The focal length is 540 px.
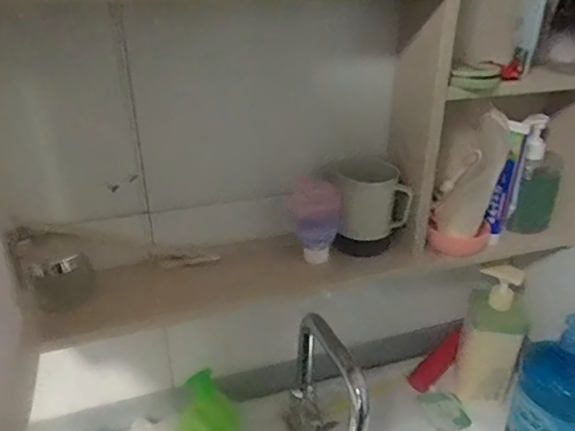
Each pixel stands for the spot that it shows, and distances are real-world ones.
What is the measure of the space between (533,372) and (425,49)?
44.9 cm

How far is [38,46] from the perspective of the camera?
570 mm

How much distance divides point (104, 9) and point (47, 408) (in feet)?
1.72

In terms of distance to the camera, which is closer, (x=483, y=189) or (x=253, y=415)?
(x=483, y=189)

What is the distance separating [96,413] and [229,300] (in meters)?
0.27

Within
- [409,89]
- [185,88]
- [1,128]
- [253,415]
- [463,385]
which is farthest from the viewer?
[463,385]

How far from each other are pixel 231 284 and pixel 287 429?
243 mm

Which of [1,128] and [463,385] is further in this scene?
[463,385]

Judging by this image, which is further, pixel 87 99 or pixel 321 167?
pixel 321 167

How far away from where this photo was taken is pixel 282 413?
2.613 ft

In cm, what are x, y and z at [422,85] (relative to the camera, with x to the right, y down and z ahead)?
(15.9, -15.2, 62.5)

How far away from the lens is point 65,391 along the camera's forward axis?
753 millimetres

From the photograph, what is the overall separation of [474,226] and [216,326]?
0.38m

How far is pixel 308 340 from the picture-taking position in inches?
29.26

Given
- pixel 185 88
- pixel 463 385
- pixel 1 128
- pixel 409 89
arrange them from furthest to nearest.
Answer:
pixel 463 385
pixel 185 88
pixel 409 89
pixel 1 128

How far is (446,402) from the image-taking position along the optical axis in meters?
0.85

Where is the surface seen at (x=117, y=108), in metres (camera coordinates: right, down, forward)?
(-0.188, -0.119, 0.611)

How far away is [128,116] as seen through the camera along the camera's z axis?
2.027 feet

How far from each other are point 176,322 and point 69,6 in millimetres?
414

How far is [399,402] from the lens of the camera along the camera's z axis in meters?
0.84

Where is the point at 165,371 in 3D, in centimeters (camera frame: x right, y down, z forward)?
(-17.4, 22.4, 78.5)

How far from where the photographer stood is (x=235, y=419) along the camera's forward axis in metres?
0.77

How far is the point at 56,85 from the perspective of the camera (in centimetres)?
58.8
